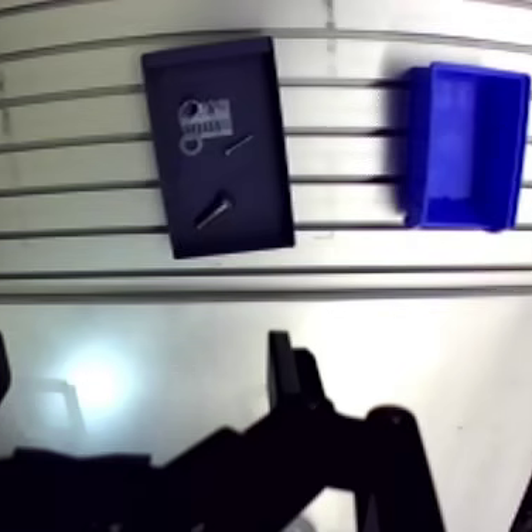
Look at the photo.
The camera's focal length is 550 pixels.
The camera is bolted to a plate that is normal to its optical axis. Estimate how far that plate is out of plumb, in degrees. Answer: ~71 deg
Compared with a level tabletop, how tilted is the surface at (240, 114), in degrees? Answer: ~2 deg
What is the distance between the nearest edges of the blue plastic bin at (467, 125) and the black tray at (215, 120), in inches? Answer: ~4.5in
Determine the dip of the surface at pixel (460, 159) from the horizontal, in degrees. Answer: ~1 deg
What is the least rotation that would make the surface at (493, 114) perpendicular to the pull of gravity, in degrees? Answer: ~80 deg
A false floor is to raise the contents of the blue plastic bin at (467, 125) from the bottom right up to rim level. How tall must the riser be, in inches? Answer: ~2.8in
